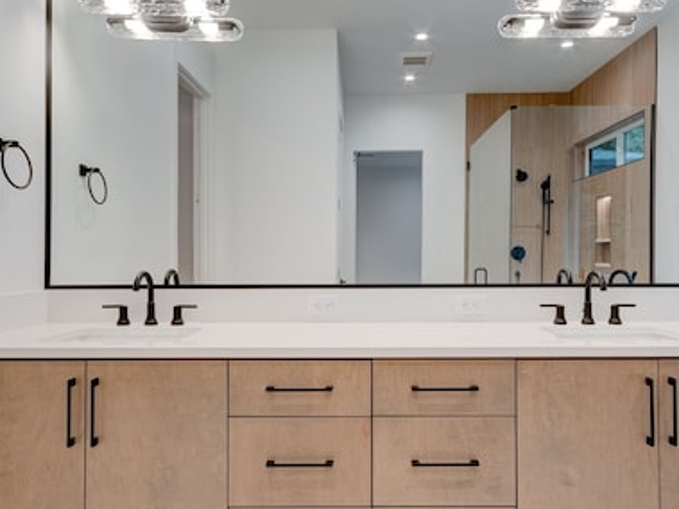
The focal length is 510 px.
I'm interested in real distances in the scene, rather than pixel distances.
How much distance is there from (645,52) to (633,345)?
1126mm

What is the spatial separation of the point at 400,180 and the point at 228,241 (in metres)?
0.68

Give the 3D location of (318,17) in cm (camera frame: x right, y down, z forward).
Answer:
(-8, -90, 191)

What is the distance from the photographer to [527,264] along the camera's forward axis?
1.83m

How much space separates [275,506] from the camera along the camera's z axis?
1430mm

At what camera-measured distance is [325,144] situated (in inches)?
75.2

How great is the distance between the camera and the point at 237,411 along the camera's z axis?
1.43 m

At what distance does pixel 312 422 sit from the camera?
4.67 feet

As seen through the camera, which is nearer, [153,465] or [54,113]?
[153,465]

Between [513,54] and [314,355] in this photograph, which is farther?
[513,54]

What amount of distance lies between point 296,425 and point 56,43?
162 cm

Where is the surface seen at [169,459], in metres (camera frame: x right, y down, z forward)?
(-0.46, 0.56, 1.44)

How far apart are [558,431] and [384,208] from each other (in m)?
0.94

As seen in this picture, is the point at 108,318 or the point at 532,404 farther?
the point at 108,318

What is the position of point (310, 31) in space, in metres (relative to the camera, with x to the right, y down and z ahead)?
(-0.10, -0.85, 1.91)

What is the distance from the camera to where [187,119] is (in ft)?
6.43

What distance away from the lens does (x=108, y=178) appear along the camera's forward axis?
200 centimetres

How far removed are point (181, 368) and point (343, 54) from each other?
1.26 meters

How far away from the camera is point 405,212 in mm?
1876

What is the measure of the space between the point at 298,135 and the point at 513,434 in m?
1.25

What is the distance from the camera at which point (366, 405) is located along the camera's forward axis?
55.7 inches
